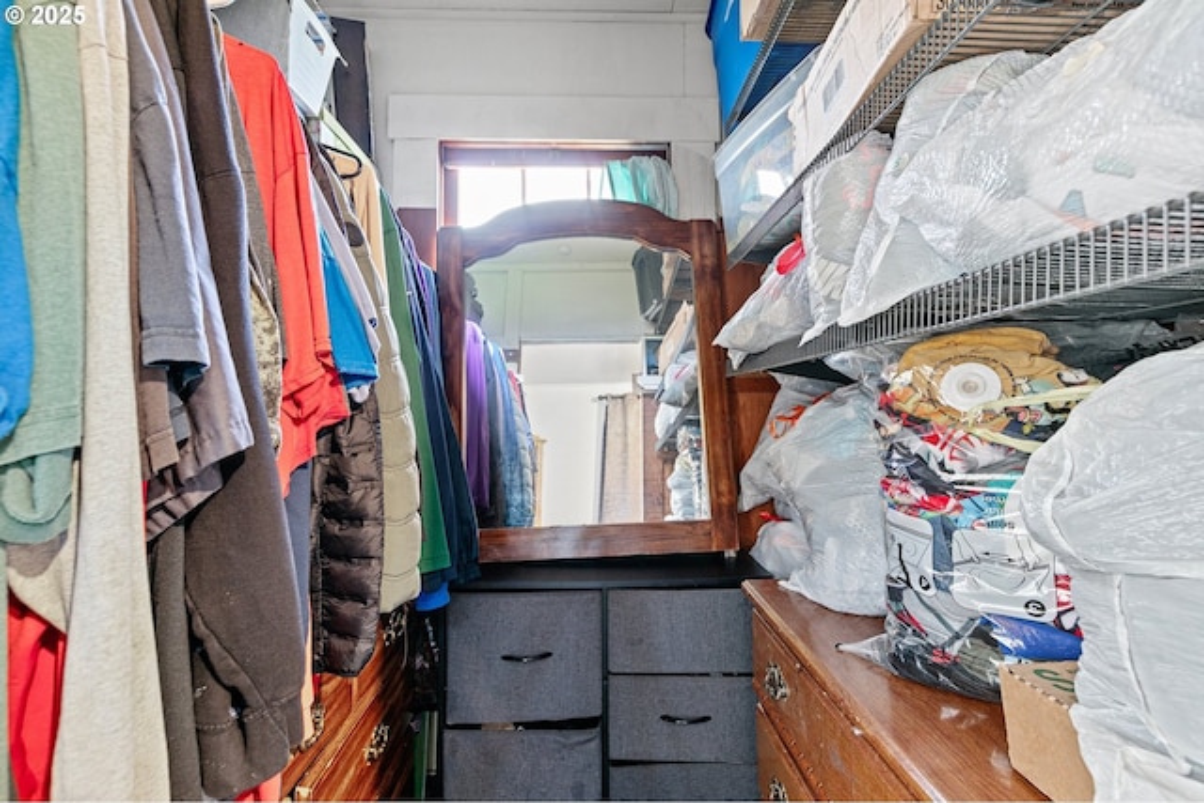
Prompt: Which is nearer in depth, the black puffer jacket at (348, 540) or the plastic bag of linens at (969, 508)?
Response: The plastic bag of linens is closer to the camera.

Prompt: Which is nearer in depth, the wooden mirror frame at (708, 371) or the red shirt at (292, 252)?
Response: The red shirt is closer to the camera.

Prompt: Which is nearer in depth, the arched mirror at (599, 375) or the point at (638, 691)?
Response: The point at (638, 691) is closer to the camera.

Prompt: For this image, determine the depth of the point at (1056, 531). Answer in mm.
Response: Maybe 822 mm.

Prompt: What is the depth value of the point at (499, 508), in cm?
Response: I'd estimate 217.8 cm.

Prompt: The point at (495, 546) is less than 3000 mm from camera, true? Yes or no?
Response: Yes.

